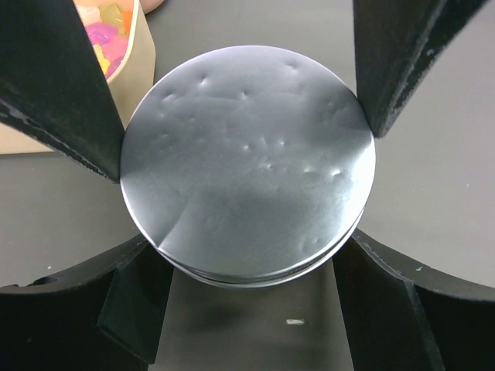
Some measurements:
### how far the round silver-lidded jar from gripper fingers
Distance is 2.5 inches.

